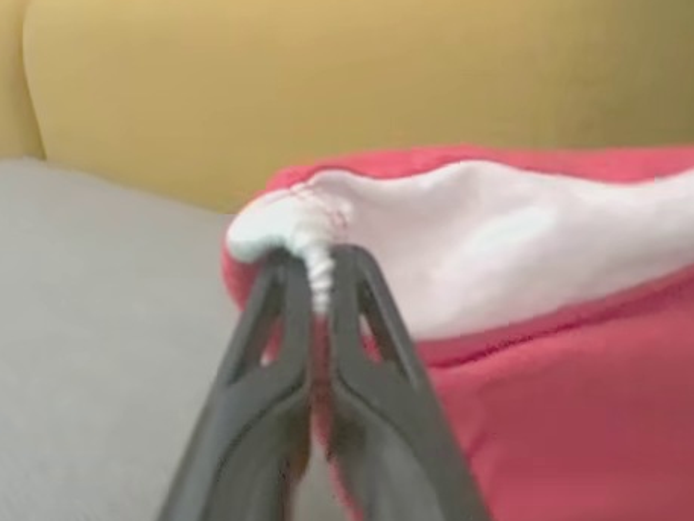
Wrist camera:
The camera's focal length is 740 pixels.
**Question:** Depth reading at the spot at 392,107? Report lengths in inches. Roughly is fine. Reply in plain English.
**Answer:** The camera is 30 in from the spot at 392,107.

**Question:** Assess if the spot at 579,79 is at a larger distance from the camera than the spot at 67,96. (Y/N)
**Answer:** N

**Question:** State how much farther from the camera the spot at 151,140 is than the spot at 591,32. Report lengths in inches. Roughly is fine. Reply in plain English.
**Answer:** The gap is 19 in.

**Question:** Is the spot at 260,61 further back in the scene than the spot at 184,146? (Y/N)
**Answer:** N

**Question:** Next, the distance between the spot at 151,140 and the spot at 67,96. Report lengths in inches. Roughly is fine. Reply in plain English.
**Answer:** Straight line: 10 in.

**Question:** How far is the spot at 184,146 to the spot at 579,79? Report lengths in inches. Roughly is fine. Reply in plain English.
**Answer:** Around 24 in, point to point.

